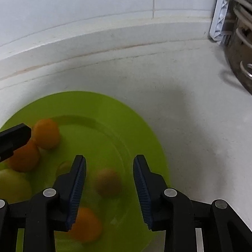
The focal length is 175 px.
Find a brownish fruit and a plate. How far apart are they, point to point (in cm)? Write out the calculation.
Brownish fruit: at (108, 182), depth ≈ 15.1 cm
Plate: at (135, 133), depth ≈ 18.5 cm
Offset in the image plane ≈ 5.1 cm
Depth offset = 18.5 - 15.1 = 3.4 cm
Distance = √(offset in the image plane² + depth offset²) = √(5.1² + 3.4²) = 6.1 cm
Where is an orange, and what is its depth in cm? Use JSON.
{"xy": [87, 225], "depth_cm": 12.4}
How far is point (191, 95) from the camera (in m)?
0.23
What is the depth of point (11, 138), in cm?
10.9
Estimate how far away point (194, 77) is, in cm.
24.5
